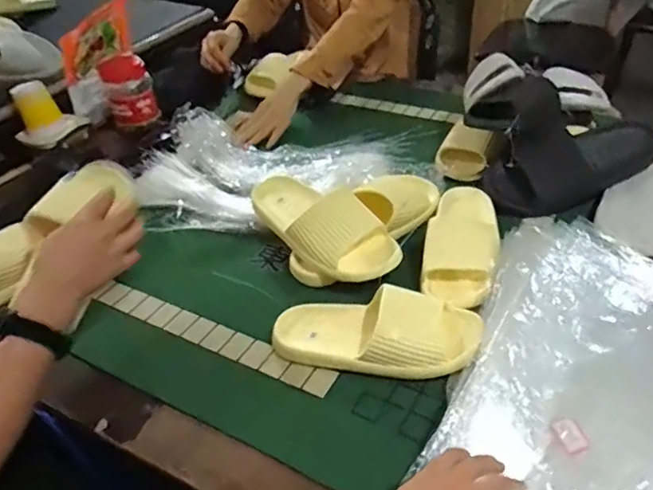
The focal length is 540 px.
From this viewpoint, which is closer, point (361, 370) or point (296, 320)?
point (361, 370)

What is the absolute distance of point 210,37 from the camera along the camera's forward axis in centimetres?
115.2

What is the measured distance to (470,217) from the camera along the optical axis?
0.783 m

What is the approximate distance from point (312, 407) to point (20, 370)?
287 mm

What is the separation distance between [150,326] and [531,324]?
18.28 inches

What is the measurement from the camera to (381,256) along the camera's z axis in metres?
0.700

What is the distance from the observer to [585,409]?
50.9cm

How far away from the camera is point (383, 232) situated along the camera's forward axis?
2.378 feet

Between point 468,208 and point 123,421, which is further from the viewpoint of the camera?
point 468,208

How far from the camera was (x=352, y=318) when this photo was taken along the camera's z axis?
0.662 meters

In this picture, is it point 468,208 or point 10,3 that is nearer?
point 468,208

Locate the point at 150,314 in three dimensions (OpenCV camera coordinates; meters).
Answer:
(-0.232, 0.093, 0.731)

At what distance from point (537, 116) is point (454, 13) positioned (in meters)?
1.633

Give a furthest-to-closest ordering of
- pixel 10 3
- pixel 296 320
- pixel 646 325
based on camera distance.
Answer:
pixel 10 3 > pixel 296 320 > pixel 646 325

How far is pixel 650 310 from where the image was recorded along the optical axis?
56.6 centimetres

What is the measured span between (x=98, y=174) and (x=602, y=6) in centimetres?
186.7

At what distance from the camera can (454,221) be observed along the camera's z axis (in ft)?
2.534

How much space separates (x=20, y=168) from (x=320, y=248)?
0.609m

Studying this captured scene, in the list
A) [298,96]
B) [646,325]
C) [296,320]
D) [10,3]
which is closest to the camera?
[646,325]

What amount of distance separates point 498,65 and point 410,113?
0.246 metres

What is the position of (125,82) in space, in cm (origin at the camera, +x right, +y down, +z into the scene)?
(-37.0, -30.0, 105.2)

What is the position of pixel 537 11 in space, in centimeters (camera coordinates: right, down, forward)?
(72.2, -79.5, 185.8)

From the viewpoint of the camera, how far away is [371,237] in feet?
2.362
